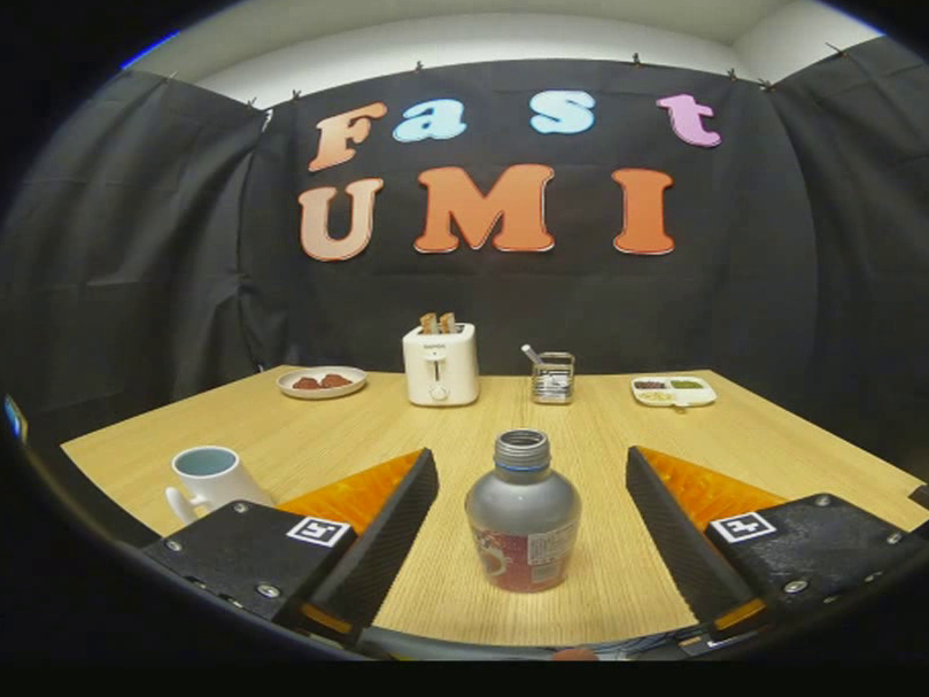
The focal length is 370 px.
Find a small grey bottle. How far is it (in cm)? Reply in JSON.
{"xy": [523, 517], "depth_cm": 19.5}
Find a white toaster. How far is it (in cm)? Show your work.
Pixel: (440, 364)
Endpoints: (404, 369), (476, 362)
Size in pixels = sqrt((476 - 404)^2 + (369 - 362)^2) = 72 px
Real size ≈ 15.0 cm
Distance from the camera = focal length * real size / size in pixels = 370 * 15.0 / 72 = 77.1 cm
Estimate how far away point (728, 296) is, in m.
0.95
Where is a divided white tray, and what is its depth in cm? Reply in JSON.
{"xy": [673, 392], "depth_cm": 75.5}
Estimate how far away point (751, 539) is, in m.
0.06
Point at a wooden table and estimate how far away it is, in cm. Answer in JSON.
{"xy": [786, 436], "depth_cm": 49.7}
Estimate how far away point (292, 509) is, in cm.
8.2
